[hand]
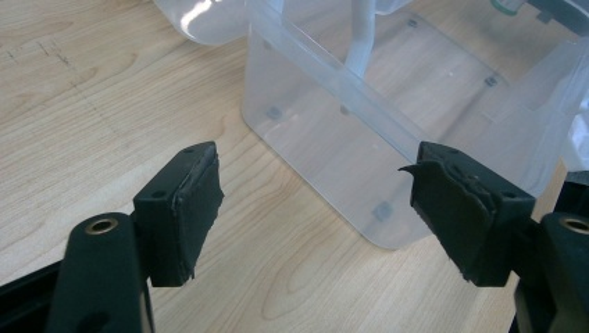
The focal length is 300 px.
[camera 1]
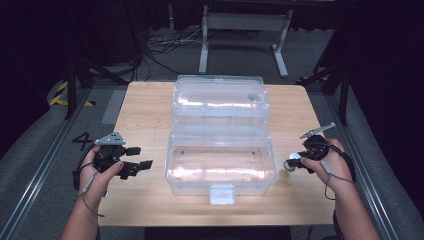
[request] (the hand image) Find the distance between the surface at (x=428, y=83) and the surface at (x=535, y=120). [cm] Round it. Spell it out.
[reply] Fourteen centimetres
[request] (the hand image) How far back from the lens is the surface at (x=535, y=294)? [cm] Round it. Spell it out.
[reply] Seven centimetres
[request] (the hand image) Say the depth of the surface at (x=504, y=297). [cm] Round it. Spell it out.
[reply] Twenty-two centimetres
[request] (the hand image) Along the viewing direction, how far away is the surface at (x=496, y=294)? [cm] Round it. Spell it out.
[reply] Twenty-two centimetres
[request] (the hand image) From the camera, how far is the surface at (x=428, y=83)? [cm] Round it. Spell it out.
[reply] Thirty-three centimetres
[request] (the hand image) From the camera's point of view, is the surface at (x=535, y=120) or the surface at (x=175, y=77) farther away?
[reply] The surface at (x=175, y=77)
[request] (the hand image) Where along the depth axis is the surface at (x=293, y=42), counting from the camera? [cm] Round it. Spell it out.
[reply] Fifteen centimetres
